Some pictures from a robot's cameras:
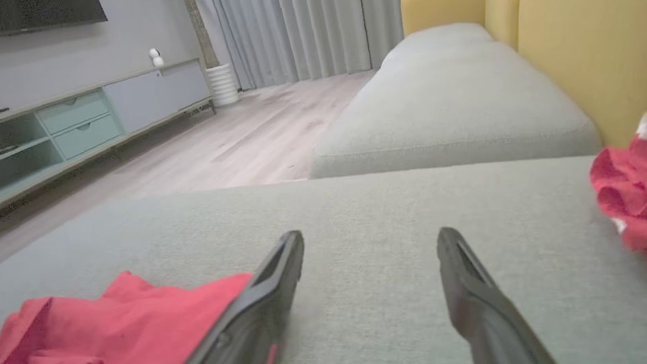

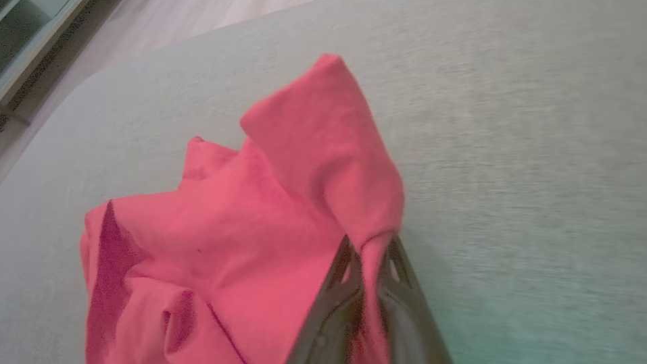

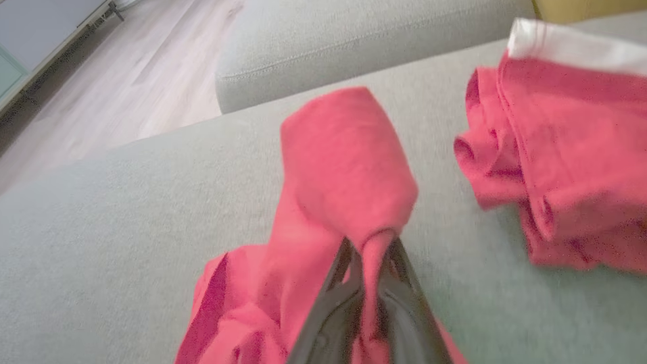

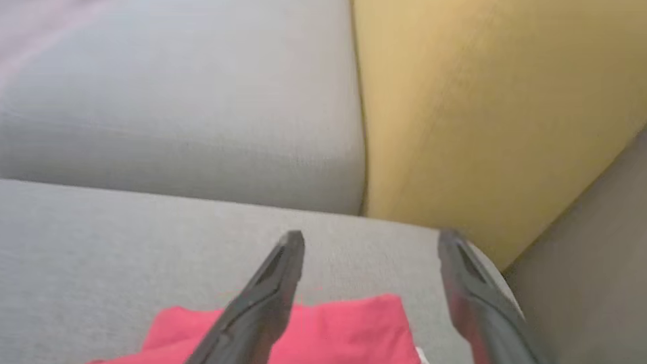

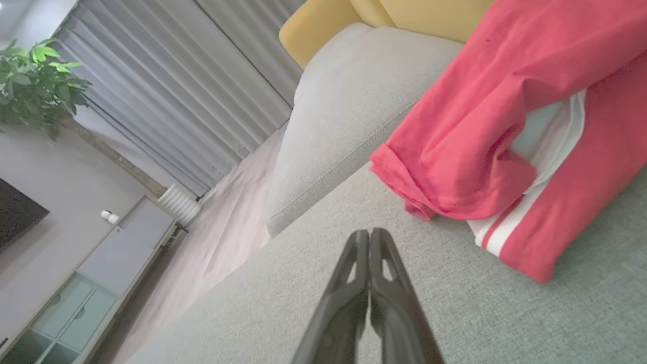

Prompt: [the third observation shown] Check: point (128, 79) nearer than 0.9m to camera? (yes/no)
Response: No

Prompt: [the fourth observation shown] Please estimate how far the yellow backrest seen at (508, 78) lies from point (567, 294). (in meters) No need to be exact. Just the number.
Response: 0.4

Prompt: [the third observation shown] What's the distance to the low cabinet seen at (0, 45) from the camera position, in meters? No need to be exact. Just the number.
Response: 2.0

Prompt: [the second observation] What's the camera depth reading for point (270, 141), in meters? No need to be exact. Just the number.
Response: 0.1

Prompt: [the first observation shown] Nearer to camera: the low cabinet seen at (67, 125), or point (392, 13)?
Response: low cabinet seen at (67, 125)

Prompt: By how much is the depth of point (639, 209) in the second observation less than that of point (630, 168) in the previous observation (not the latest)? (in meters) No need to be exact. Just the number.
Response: 0.3

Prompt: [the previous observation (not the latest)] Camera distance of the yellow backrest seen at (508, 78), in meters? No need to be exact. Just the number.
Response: 0.3

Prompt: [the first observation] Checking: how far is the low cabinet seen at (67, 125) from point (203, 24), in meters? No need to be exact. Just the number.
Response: 2.0

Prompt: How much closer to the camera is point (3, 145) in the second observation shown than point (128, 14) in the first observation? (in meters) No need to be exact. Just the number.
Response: 1.1

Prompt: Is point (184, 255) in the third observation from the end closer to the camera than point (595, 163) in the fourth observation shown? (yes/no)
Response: Yes

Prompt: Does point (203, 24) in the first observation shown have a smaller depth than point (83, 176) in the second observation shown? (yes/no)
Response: No

